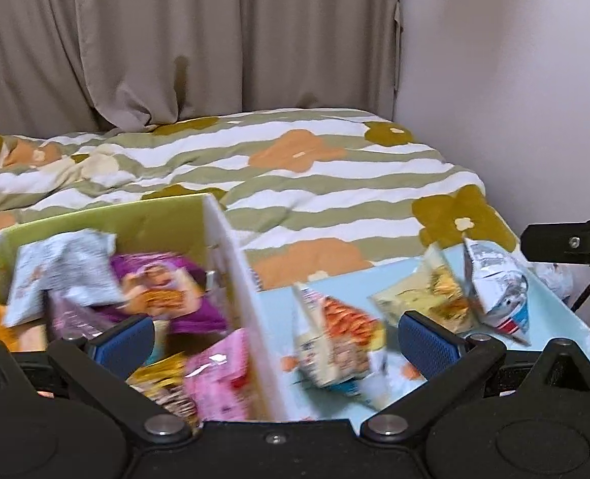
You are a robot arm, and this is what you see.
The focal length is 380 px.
(1) How far is the surface at (470, 196) from the surface at (12, 297) (mm)?
Solution: 996 millimetres
(2) How far is the surface at (80, 269) from the surface at (537, 251) (mm)?
Solution: 328 millimetres
(3) How far is the surface at (77, 146) from the surface at (242, 187) (mm)?
Solution: 667 millimetres
(4) Give me the depth of the surface at (222, 198). Use mm.
Solution: 904 millimetres
(5) distance from camera to the surface at (77, 146) (mm)?
Solution: 1120 millimetres
(6) Depth estimate for the surface at (537, 251), please. Use mm.
Solution: 149 millimetres
(7) Tell me the distance from the viewpoint to the surface at (80, 269). Use mm.
Solution: 288 millimetres
(8) What is the distance between the camera and the surface at (12, 297) (mm)?
Solution: 268 millimetres
